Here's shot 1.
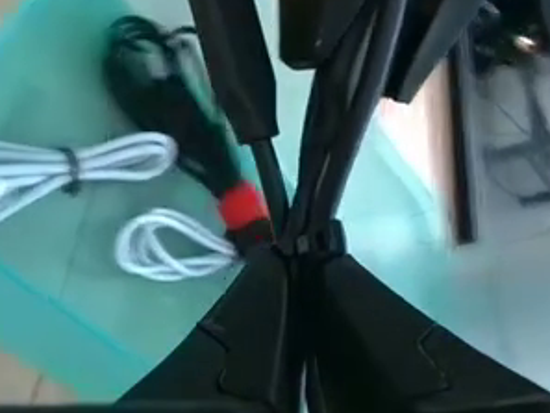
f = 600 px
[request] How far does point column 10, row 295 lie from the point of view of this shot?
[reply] 16.8 cm.
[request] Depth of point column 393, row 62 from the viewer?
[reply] 11.7 cm.
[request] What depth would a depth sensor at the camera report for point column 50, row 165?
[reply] 20.9 cm.
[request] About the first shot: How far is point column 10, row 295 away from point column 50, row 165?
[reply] 5.7 cm.
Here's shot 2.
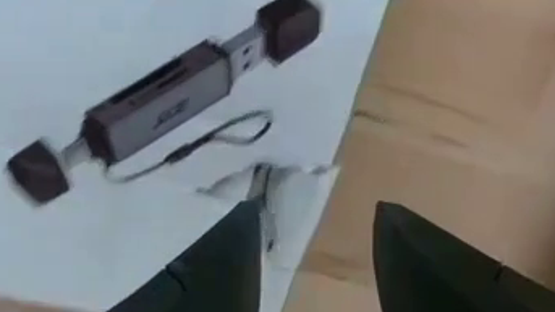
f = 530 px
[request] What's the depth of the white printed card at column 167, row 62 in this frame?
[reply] 12.0 cm.
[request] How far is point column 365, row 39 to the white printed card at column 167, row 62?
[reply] 4.5 cm.
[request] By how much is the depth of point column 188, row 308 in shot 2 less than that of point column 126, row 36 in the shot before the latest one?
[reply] 20.0 cm.
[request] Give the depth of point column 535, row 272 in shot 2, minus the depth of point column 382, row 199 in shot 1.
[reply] -24.5 cm.
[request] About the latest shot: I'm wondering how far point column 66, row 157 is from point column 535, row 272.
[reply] 13.6 cm.
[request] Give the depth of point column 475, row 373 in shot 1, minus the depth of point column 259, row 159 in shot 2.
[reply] -6.4 cm.
